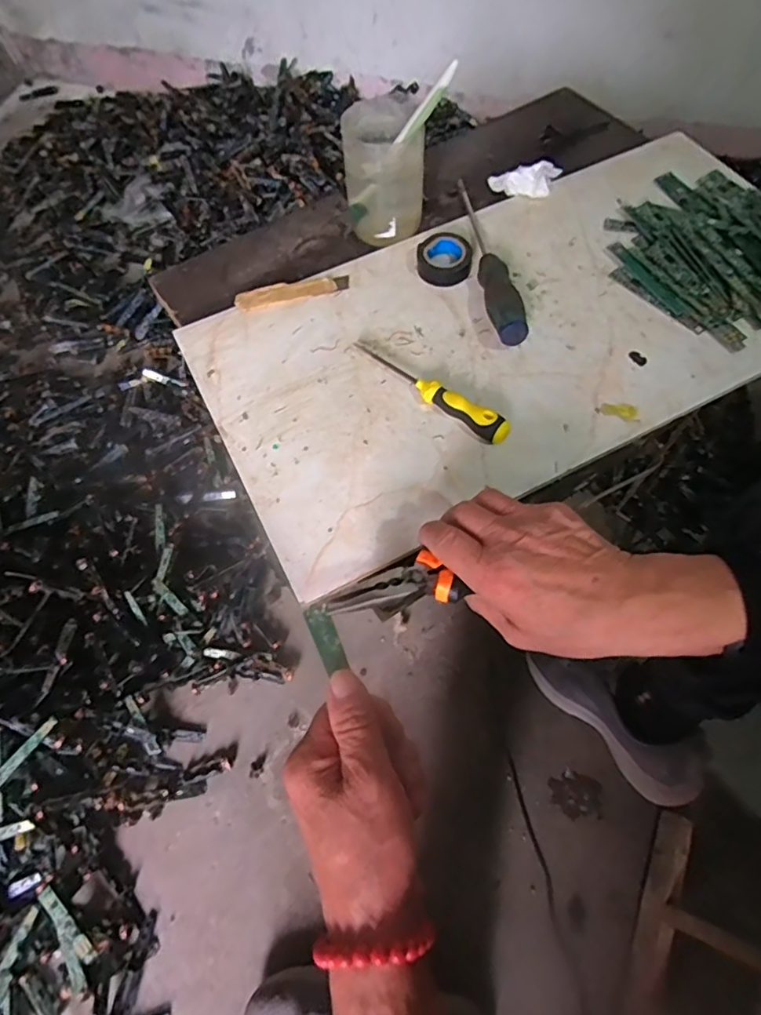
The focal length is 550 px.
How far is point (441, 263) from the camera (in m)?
0.52
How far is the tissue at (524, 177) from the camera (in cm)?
57.9
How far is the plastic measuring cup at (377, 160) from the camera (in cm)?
52.8
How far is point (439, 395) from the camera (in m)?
0.46
